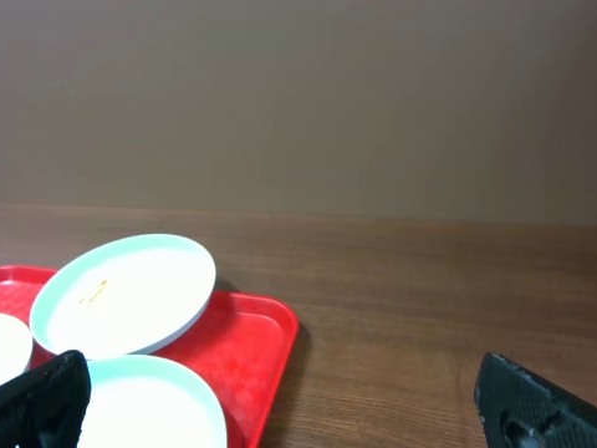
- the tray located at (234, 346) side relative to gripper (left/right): left
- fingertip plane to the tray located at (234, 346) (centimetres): 21.4
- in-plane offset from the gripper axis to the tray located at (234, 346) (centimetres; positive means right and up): [-4.5, -18.3]
